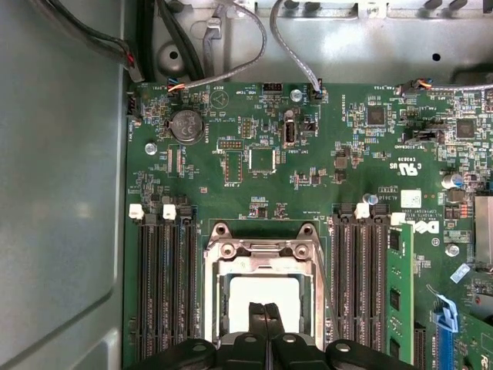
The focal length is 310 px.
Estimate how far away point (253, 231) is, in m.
0.196
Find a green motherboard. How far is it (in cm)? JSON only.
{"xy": [266, 159], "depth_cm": 19.8}
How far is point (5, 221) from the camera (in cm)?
10.4
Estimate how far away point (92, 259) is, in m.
0.163
